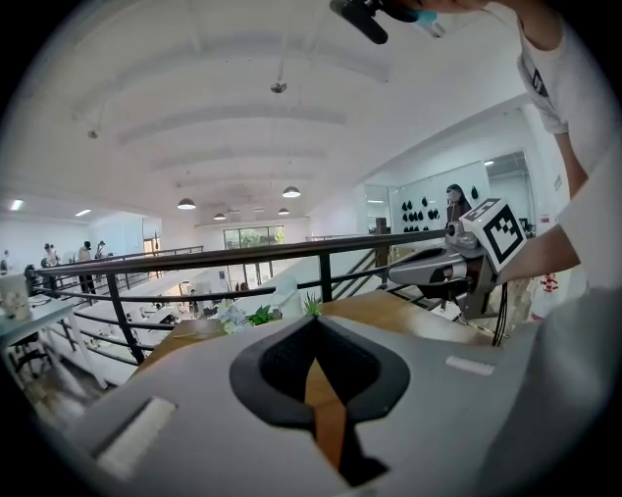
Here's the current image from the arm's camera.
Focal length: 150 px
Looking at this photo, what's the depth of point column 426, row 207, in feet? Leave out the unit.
10.5

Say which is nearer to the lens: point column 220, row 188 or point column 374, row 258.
point column 374, row 258

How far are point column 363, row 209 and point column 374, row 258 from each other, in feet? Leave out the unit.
4.4

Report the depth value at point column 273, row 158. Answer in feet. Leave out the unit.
11.9

